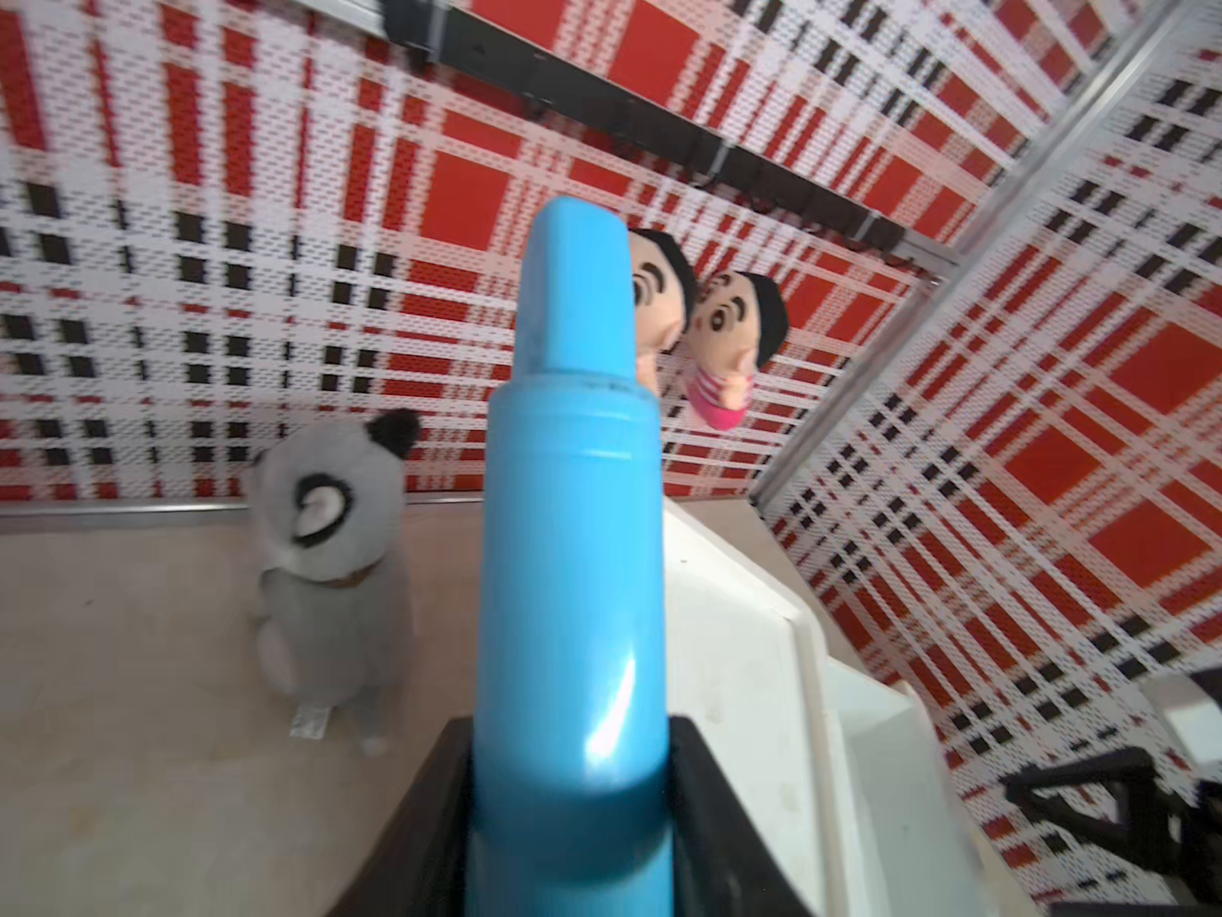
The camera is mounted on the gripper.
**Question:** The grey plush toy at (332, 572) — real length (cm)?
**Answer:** 25.7 cm

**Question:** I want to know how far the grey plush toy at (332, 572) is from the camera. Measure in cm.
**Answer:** 38.2 cm

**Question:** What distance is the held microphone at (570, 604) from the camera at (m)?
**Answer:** 0.075 m

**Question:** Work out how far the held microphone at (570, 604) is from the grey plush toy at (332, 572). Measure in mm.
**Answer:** 358 mm

